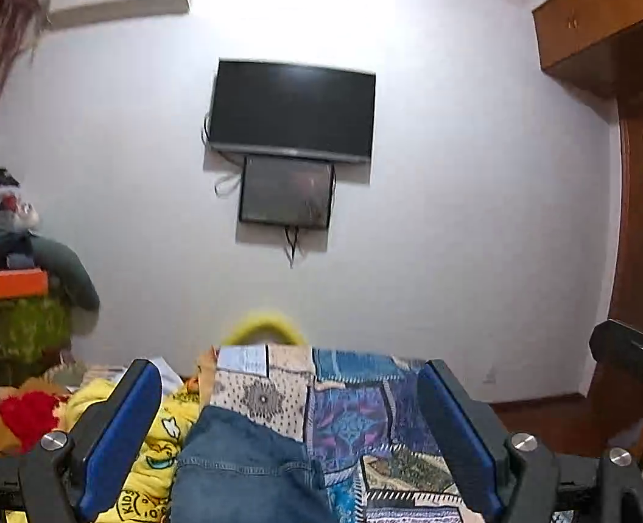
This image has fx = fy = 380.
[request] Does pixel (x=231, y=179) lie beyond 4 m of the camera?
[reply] No.
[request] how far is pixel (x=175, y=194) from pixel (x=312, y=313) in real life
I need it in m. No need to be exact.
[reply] 0.9
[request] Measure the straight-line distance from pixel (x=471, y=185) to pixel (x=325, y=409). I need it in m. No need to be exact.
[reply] 1.4
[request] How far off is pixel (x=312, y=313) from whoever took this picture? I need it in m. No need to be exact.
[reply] 1.8
